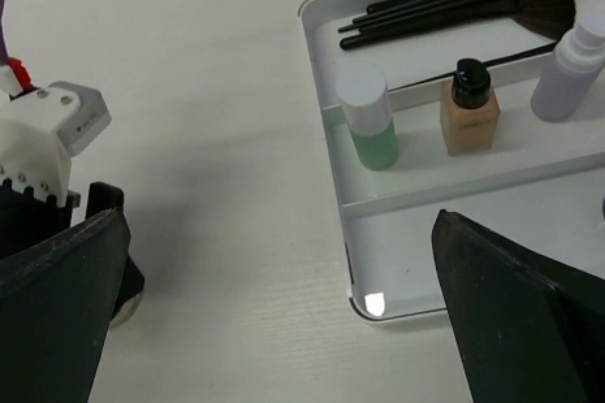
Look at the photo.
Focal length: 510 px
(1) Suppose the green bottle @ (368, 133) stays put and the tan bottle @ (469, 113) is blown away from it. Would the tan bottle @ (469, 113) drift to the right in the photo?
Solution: yes
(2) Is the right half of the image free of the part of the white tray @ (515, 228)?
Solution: no
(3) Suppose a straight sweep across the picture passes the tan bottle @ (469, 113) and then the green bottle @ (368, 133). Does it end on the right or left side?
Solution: left
